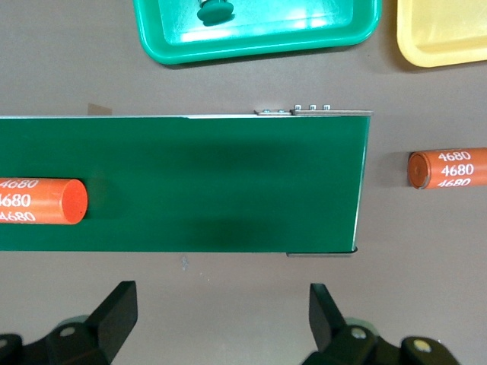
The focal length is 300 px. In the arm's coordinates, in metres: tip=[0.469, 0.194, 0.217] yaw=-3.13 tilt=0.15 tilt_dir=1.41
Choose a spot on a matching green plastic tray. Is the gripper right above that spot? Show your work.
Matching green plastic tray: at (271, 26)
Where the gripper would land: (237, 202)
Offset right in the image ≈ 0.037 m
Offset up in the image ≈ 0.185 m
Image right, in the arm's axes = (cos(yaw), sin(yaw)) = (cos(-3.13), sin(-3.13)) = (-1.000, -0.012)
Image up, in the arm's axes = (-sin(yaw), cos(yaw)) = (0.012, -1.000)
Move = offset right × image right + offset up × image up = 0.037 × (-1.000, -0.012) + 0.185 × (0.012, -1.000) = (-0.035, -0.185) m
New position = tip + move = (0.469, 0.194) + (-0.035, -0.185) = (0.434, 0.009) m
Length of the move = √((-0.035)² + (-0.185)²) = 0.188 m
Lined up (within 0.02 m)? 0.188 ≥ 0.02, so no
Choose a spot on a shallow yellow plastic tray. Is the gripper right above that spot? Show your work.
Shallow yellow plastic tray: at (440, 32)
Where the gripper would land: (237, 202)
Offset right in the image ≈ 0.224 m
Offset up in the image ≈ 0.176 m
Image right, in the arm's axes = (cos(yaw), sin(yaw)) = (cos(-3.13), sin(-3.13)) = (-1.000, -0.012)
Image up, in the arm's axes = (-sin(yaw), cos(yaw)) = (0.012, -1.000)
Move = offset right × image right + offset up × image up = 0.224 × (-1.000, -0.012) + 0.176 × (0.012, -1.000) = (-0.222, -0.179) m
New position = tip + move = (0.469, 0.194) + (-0.222, -0.179) = (0.247, 0.015) m
Length of the move = √((-0.222)² + (-0.179)²) = 0.285 m
Lined up (within 0.02 m)? 0.285 ≥ 0.02, so no
